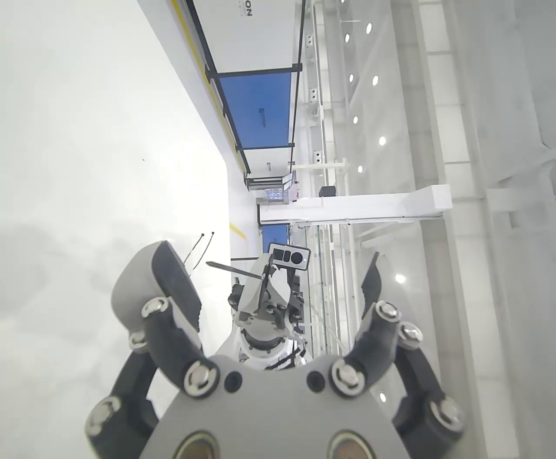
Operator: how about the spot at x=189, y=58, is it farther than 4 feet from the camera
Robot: yes
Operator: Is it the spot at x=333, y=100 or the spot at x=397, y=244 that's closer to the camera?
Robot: spot at x=397, y=244
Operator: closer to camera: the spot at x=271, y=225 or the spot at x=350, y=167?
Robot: spot at x=271, y=225
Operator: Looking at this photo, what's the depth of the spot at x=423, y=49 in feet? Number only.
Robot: 9.0
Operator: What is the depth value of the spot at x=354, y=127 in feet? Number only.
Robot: 15.4
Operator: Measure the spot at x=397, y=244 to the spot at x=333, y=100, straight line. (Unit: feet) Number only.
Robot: 13.1
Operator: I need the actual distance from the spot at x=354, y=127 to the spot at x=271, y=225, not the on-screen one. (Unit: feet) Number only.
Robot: 10.3
